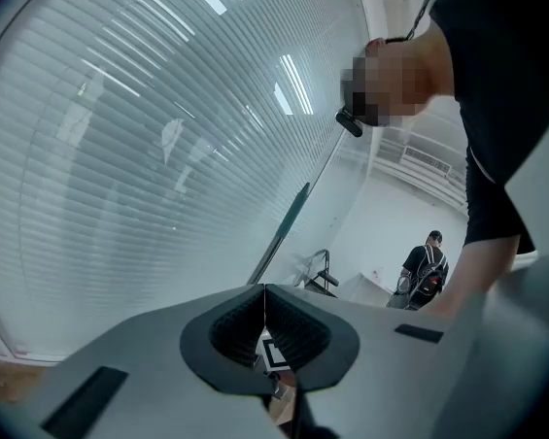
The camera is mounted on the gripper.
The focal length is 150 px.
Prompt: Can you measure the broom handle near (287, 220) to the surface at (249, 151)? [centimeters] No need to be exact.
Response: 48

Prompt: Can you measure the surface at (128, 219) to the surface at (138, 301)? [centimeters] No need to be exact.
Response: 30

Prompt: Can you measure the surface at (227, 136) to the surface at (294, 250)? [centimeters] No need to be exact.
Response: 103

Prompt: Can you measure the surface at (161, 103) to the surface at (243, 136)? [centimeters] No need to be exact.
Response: 21

